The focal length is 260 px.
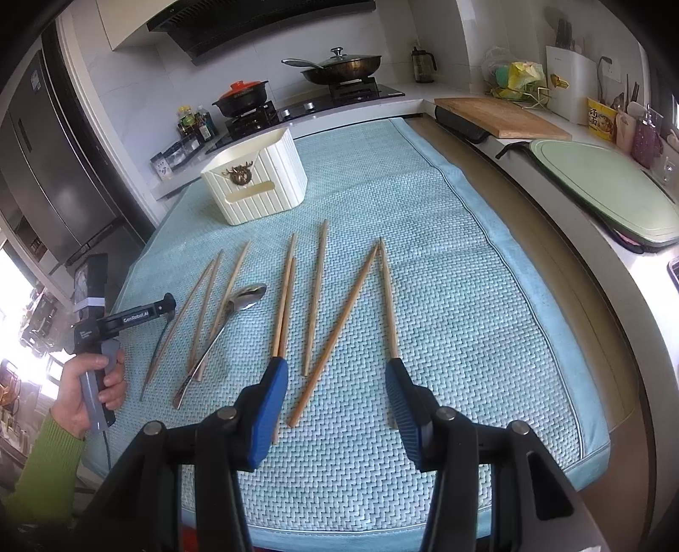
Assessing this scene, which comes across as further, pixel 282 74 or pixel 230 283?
pixel 282 74

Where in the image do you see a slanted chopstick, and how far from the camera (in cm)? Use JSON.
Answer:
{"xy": [335, 335], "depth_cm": 26.4}

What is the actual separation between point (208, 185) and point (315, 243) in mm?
234

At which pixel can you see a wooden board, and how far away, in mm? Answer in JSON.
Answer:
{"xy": [500, 117], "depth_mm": 367}

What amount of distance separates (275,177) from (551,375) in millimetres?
463

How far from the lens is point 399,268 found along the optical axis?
11.75 inches

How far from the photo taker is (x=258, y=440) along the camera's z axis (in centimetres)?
6.6

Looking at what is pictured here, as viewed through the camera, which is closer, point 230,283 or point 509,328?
point 509,328

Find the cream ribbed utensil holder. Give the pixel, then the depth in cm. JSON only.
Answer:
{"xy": [258, 182], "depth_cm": 40.0}

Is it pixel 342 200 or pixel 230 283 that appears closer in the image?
pixel 230 283

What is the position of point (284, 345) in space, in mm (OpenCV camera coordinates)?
(-54, 55, 270)

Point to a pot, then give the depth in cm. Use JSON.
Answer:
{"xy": [241, 100], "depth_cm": 77.1}

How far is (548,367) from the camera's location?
0.179 m

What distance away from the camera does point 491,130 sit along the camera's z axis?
13.59 inches

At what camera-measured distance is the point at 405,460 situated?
0.174 metres

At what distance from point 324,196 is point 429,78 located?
1.025 m

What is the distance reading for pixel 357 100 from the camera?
72.4 centimetres

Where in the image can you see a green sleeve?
[51,461]

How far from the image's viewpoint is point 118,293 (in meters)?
1.152

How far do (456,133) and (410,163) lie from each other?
187 millimetres

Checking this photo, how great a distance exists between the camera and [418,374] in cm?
21.8

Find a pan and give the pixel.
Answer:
(344, 68)

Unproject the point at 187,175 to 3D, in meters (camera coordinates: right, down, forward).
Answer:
(-0.539, -0.431, 0.769)
